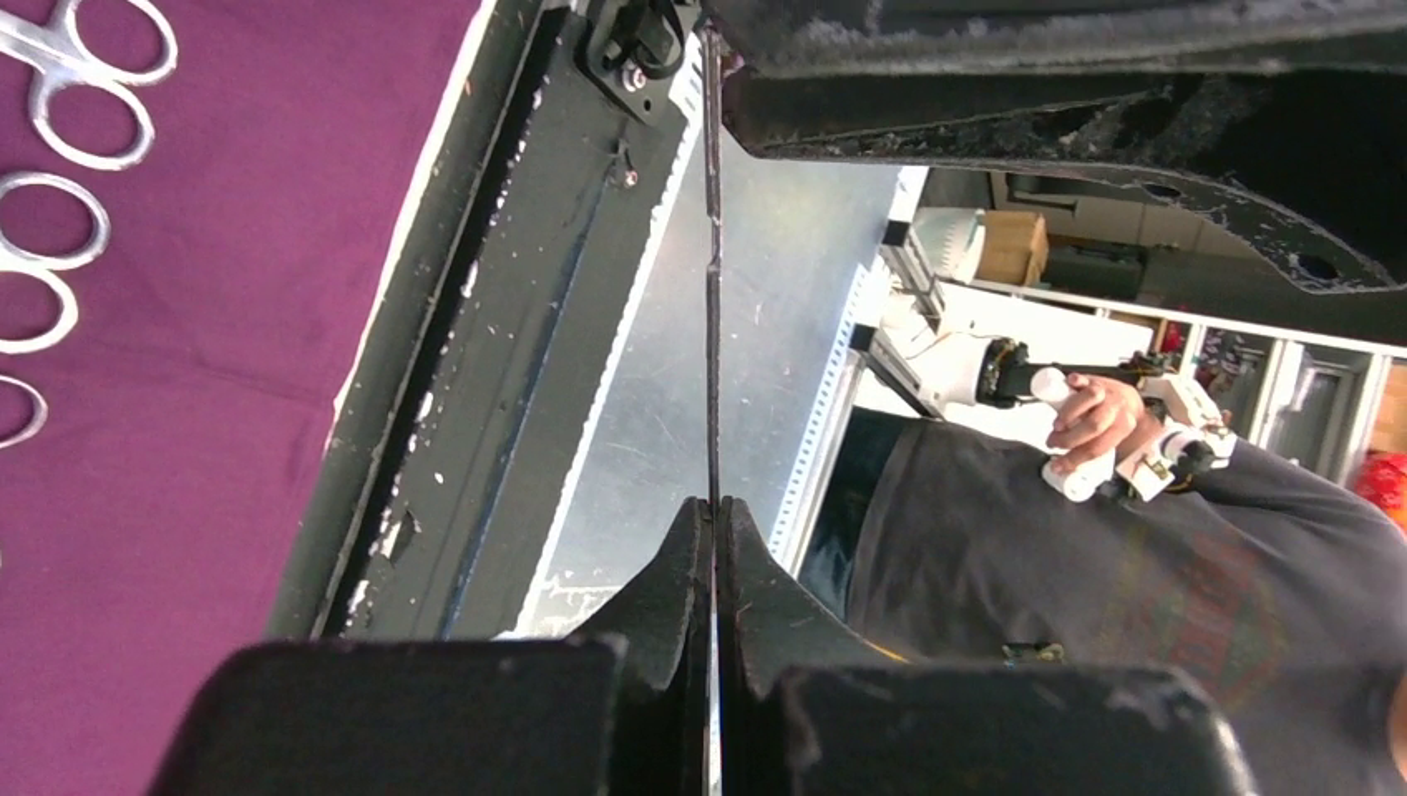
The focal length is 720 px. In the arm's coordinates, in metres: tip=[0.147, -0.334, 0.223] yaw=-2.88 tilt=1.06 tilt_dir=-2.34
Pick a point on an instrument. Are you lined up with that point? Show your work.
Instrument: pixel (50, 48)
Where the gripper would land if lowered straight down: (232, 326)
Error right in the picture ≈ -0.027 m
Error up in the picture ≈ 0.088 m
Picture right, in the arm's axes = (cos(yaw), sin(yaw)) = (cos(-2.88), sin(-2.88)) = (-0.966, -0.259)
Picture up, in the arm's axes = (-sin(yaw), cos(yaw)) = (0.259, -0.966)
Move = error right × picture right + error up × picture up = -0.027 × (-0.966, -0.259) + 0.088 × (0.259, -0.966) = (0.049, -0.078) m
Target = tip + move = (0.147, -0.334) + (0.049, -0.078) = (0.196, -0.412) m
Distance to move = √(0.049² + (-0.078)²) = 0.092 m
Lined up (within 0.02 m)? 0.092 ≥ 0.02, so no
